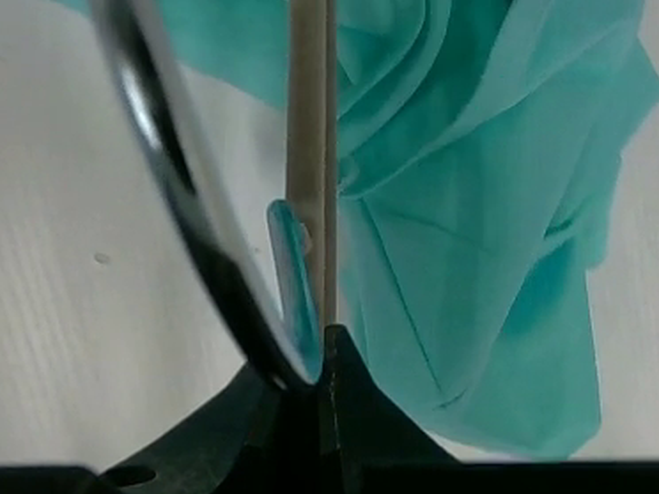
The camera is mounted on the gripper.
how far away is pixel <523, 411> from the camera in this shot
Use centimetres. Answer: 29.6
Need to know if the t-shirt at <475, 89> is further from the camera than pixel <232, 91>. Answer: No
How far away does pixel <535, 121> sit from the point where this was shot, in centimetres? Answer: 23.9
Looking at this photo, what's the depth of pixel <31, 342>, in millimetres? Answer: 274
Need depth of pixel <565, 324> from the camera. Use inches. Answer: 11.9
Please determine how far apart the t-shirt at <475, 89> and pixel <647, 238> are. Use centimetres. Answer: 13.5
